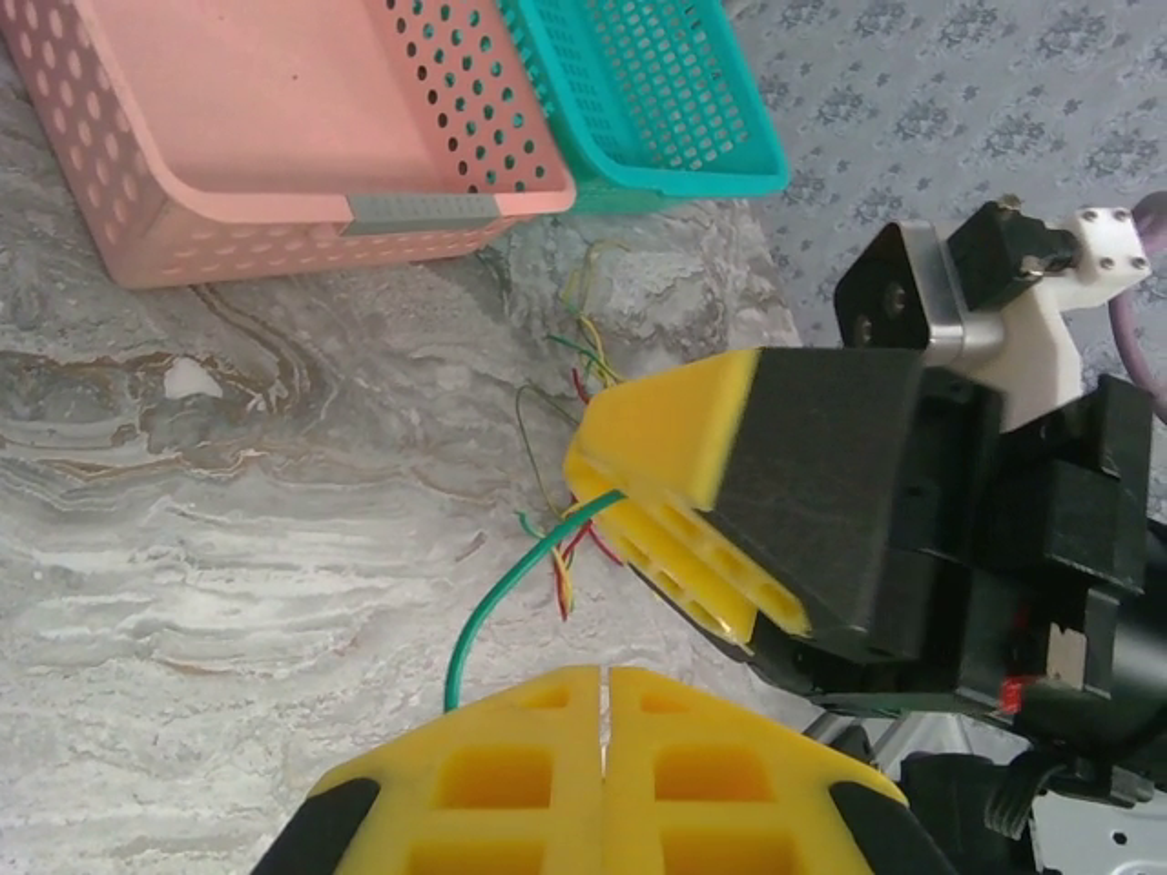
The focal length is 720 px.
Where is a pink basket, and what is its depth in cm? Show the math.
Location: (237, 137)
Edges: (53, 144), (553, 144)
Size in pixels = 553 - 53 = 500 px
Physical size ≈ 21.4 cm
Distance from the camera = focal length × physical size / size in pixels = 720 × 21.4 / 500 = 30.8 cm
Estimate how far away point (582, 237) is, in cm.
50.9
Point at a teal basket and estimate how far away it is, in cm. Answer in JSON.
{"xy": [653, 108], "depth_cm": 57.7}
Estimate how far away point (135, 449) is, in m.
0.266
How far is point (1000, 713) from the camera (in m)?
0.125
